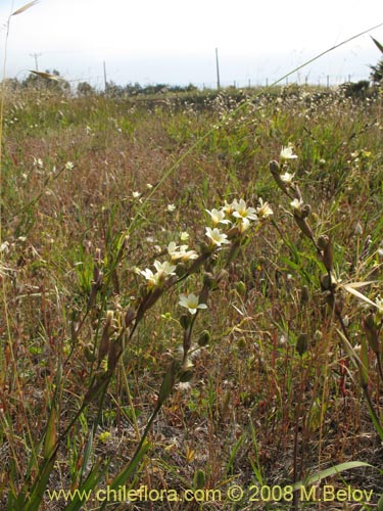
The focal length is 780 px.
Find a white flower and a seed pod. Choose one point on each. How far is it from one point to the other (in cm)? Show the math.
White flower: at (158, 274), depth ≈ 48.1 cm
Seed pod: at (105, 336), depth ≈ 48.8 cm
Difference across the image ≈ 5.2 cm
Depth difference = 48.8 - 48.1 = 0.7 cm
Total distance = √(difference across the image² + depth difference²) = √(5.2² + 0.7²) = 5.2 cm
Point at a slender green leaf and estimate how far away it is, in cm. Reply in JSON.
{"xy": [331, 472], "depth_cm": 53.6}
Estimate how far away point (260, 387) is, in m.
0.729
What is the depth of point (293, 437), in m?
0.678
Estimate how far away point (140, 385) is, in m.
0.770
